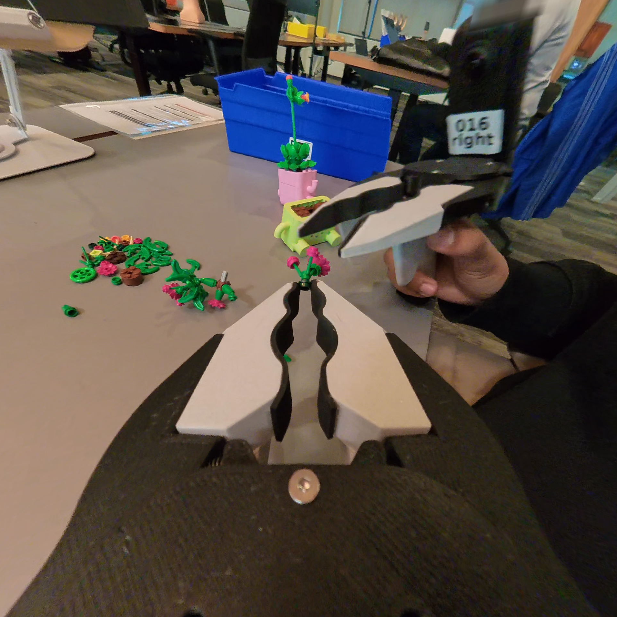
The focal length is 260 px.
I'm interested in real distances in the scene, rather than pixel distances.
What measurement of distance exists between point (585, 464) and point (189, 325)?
27.0 cm

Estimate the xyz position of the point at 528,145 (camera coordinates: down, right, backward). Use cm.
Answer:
(-79.3, 107.1, -126.8)

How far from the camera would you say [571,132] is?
1147 millimetres

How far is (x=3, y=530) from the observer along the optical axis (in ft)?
0.405

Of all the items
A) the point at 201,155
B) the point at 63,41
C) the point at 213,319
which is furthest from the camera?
the point at 201,155

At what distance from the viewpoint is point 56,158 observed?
1.190 feet

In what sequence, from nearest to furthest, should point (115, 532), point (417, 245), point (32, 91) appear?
point (115, 532) → point (417, 245) → point (32, 91)

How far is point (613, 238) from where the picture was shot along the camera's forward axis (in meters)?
2.191

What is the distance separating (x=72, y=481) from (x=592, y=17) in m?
3.064

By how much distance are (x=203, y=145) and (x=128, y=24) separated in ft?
0.540

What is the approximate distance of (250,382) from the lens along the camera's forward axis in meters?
0.076

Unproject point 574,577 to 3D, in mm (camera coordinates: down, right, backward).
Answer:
(121, 119, -116)

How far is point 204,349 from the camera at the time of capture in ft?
0.289

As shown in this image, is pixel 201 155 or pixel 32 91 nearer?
pixel 201 155

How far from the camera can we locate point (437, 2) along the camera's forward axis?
169.18 inches

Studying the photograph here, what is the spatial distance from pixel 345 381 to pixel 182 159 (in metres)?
0.493

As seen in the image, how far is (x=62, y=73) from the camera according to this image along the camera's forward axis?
3094mm

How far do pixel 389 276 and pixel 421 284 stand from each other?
0.043m

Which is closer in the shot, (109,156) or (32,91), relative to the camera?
(109,156)

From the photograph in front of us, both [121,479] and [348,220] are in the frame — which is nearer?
[121,479]

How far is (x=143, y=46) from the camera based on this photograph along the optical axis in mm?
1890

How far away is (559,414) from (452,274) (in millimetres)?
126

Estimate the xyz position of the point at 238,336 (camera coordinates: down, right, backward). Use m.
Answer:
(0.010, -0.025, -0.094)
